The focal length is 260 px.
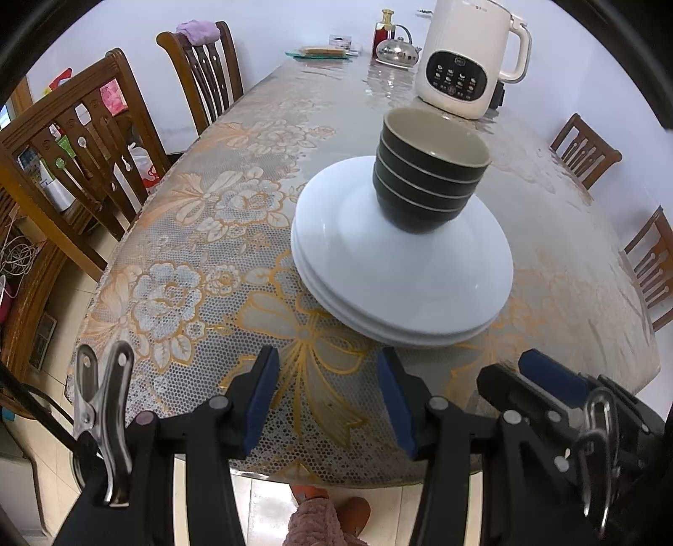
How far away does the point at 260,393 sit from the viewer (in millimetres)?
90

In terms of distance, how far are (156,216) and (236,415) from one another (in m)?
0.190

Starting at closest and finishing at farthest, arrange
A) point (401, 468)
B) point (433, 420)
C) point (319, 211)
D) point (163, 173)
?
point (433, 420), point (401, 468), point (319, 211), point (163, 173)

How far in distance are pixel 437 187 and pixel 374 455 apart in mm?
134

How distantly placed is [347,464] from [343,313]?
0.077 metres

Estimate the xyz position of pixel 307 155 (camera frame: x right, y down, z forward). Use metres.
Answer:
(-0.019, -0.132, 0.234)

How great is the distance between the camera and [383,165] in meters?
0.117

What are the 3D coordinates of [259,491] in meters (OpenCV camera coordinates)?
(-0.216, 0.657, 0.616)

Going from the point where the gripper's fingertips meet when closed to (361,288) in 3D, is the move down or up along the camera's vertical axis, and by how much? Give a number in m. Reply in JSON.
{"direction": "up", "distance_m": 0.034}

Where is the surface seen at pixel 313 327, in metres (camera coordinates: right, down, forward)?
(-0.007, 0.023, 0.142)

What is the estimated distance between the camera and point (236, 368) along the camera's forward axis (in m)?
0.127

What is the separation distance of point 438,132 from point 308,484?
0.203m

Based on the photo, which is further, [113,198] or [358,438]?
[113,198]

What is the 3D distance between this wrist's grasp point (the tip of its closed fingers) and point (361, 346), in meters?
0.021

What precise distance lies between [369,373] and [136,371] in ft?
0.455

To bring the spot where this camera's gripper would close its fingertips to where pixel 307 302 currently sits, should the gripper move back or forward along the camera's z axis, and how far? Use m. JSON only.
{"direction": "forward", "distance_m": 0.019}

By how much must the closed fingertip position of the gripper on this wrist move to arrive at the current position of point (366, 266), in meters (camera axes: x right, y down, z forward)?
(0.022, -0.046, 0.008)

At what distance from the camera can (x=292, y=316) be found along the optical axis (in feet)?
0.474

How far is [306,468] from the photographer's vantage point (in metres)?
0.103

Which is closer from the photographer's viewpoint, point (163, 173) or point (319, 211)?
point (319, 211)

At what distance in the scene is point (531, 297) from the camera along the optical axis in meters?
0.165

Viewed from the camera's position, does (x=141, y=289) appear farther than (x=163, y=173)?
No

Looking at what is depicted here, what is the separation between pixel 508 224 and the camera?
0.210 m

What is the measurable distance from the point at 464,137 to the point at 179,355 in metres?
0.206

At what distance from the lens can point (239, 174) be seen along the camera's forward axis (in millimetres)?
213

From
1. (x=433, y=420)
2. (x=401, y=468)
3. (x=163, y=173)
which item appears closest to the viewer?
(x=433, y=420)

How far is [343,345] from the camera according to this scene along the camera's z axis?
0.452 feet
